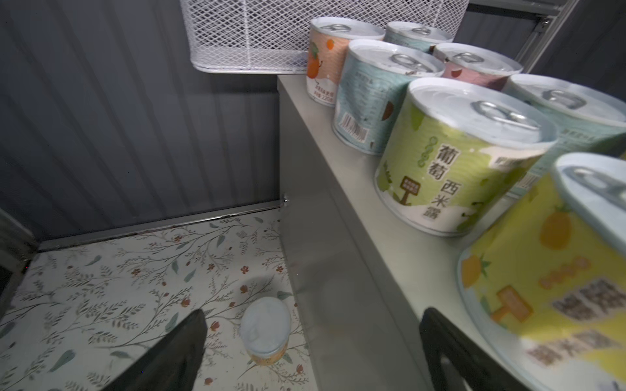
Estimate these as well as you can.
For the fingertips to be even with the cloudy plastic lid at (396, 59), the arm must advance 12.6cm.
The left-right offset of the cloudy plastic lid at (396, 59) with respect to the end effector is 6.4cm to the right.
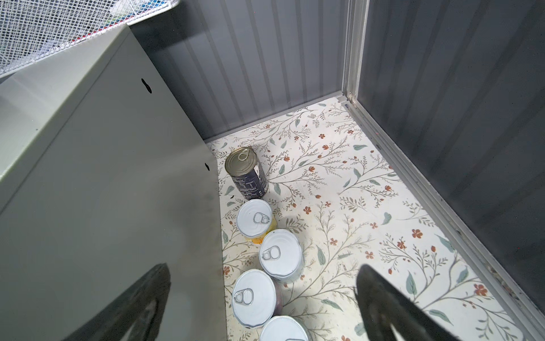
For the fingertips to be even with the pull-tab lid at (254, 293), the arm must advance 12.7cm.
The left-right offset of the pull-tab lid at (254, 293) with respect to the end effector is 1.1cm to the left.
